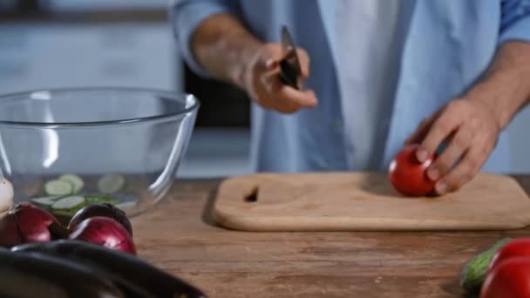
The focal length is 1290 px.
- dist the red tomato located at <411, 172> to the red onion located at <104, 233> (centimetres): 50.3
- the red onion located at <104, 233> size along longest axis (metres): 0.068
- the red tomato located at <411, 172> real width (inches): 2.7
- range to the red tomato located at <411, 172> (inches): 69.7
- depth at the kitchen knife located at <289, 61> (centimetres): 183.5
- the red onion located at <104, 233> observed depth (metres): 1.448
